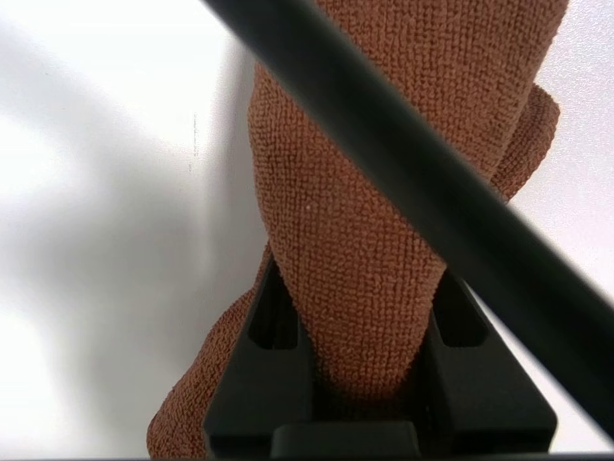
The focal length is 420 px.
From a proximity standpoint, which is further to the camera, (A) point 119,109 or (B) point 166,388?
(B) point 166,388

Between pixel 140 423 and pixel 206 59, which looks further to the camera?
pixel 140 423

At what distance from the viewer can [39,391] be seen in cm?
16.5

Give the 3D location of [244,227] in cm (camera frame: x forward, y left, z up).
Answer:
(13.9, 2.1, 0.1)

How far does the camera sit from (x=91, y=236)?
14.2cm

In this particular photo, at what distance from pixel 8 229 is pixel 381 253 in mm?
135

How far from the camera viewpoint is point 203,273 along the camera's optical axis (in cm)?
14.5

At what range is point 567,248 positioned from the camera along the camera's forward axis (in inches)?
5.34

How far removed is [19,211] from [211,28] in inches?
3.46

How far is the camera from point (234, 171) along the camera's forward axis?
133 mm

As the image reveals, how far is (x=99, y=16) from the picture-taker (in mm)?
120

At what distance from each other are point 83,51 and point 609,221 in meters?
0.171

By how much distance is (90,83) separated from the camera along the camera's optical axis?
126mm

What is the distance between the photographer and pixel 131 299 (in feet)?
0.490

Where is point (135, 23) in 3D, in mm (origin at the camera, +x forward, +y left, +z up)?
(120, 49, 59)

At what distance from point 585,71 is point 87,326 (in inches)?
7.25

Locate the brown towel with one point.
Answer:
[352, 257]

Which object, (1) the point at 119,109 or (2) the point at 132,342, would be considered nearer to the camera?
(1) the point at 119,109
